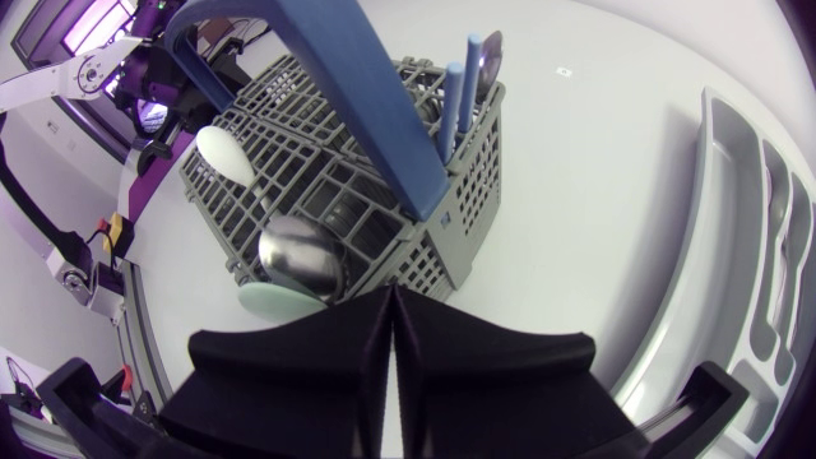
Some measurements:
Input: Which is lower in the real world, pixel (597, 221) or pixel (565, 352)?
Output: Pixel (597, 221)
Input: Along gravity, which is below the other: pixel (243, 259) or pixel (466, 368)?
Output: Pixel (243, 259)
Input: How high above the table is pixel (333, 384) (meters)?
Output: About 0.17 metres
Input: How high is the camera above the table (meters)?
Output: About 0.21 metres
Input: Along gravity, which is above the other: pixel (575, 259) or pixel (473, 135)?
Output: Pixel (473, 135)
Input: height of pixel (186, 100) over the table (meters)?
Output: About 0.15 metres
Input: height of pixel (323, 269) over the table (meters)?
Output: About 0.14 metres
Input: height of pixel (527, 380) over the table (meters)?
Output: About 0.16 metres
